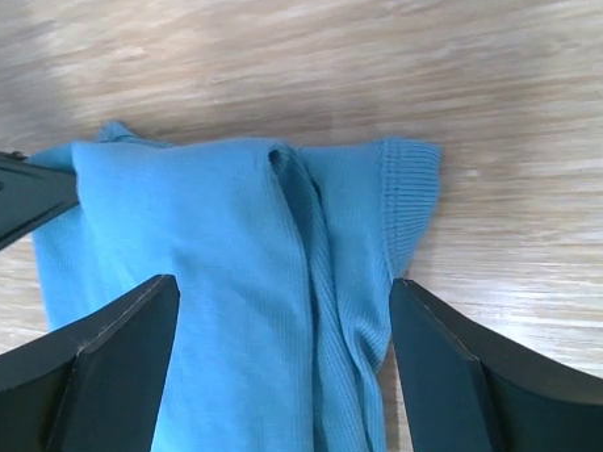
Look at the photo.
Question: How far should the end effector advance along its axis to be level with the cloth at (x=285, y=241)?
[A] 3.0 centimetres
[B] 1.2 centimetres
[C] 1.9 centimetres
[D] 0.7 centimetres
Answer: A

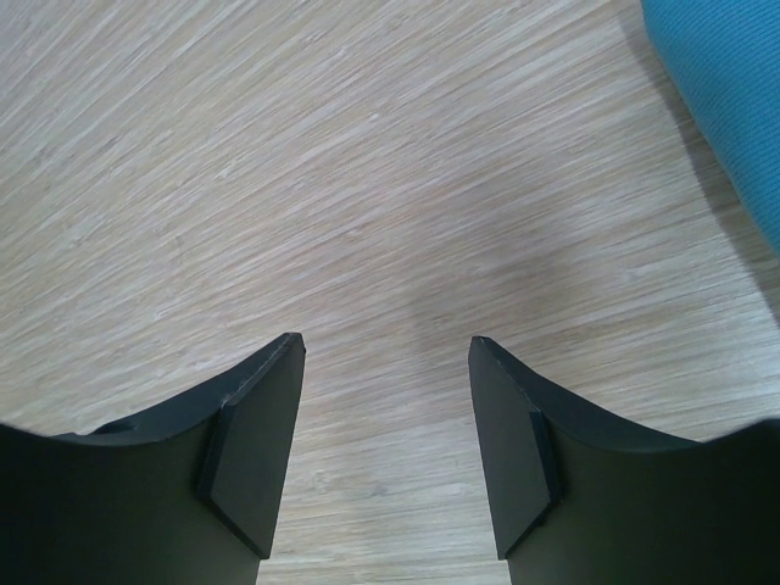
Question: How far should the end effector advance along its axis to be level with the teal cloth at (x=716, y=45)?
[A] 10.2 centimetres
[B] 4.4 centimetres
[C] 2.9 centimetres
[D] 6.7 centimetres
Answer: D

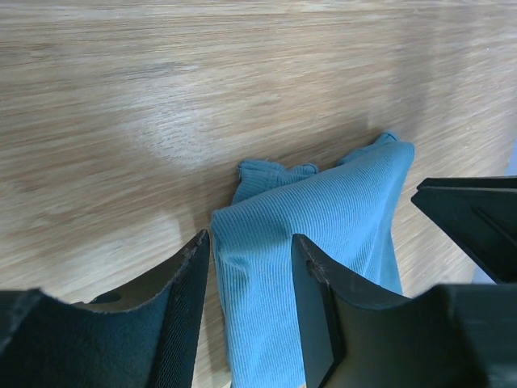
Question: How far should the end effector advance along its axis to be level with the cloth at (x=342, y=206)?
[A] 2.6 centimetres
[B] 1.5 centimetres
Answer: A

